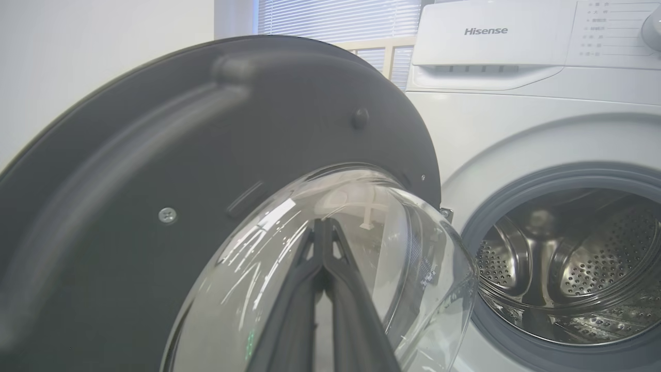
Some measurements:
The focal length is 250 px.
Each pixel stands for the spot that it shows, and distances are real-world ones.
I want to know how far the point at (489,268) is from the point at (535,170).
18.0 cm.
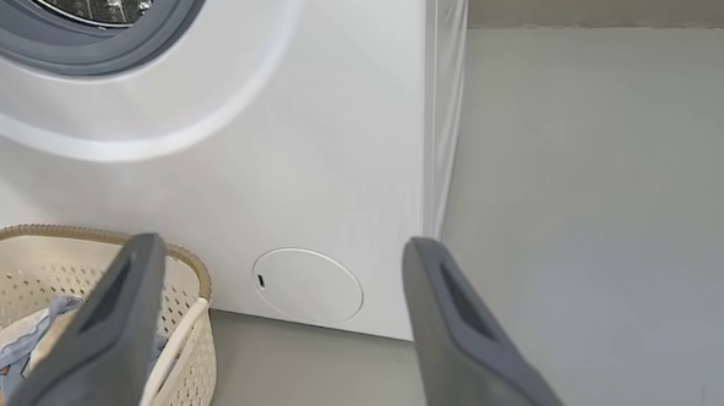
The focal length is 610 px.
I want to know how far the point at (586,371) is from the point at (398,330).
16.5 cm.
